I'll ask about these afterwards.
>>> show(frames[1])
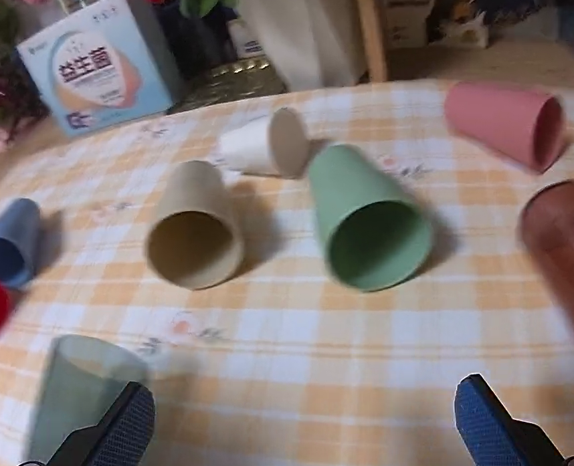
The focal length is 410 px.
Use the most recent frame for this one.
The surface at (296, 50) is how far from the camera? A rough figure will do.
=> 0.51 m
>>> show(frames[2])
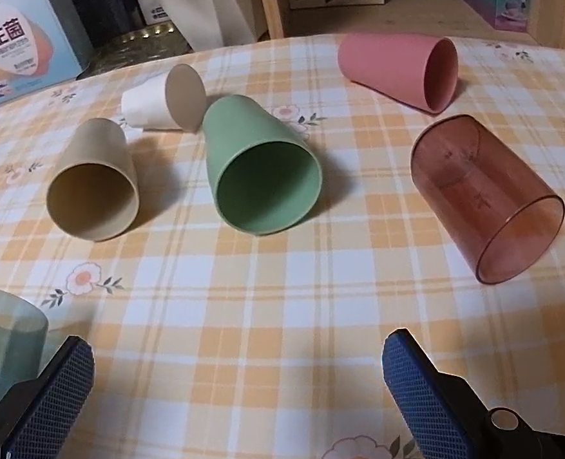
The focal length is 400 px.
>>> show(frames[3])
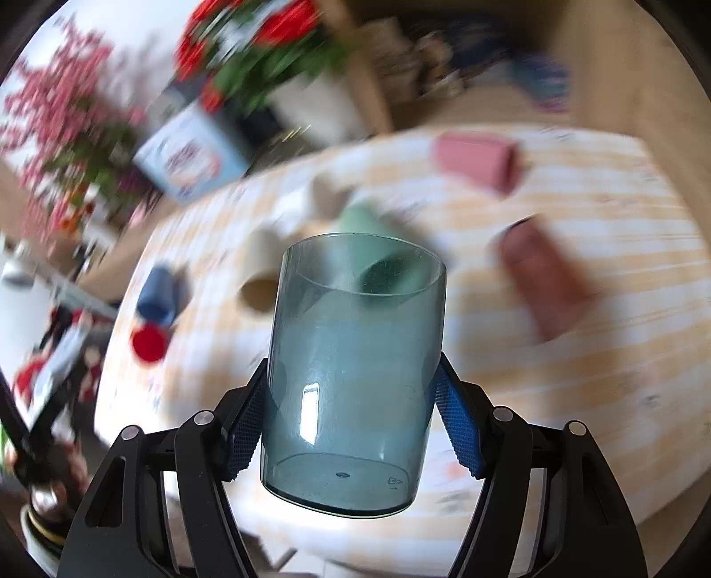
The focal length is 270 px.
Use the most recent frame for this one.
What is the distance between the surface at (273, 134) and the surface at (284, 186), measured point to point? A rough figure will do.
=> 0.34 m
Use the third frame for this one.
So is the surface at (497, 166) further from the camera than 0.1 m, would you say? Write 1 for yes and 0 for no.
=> 1
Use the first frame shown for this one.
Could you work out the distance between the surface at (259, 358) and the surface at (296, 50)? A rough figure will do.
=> 0.41 m
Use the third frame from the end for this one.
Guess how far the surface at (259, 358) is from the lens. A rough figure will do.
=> 0.26 m
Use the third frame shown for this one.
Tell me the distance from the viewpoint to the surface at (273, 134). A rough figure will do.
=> 0.65 m
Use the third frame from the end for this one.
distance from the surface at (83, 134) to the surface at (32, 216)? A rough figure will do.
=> 0.40 m
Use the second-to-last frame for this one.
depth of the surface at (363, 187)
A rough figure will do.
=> 0.29 m
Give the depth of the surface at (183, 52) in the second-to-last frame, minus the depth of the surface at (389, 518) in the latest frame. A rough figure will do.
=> 0.40 m
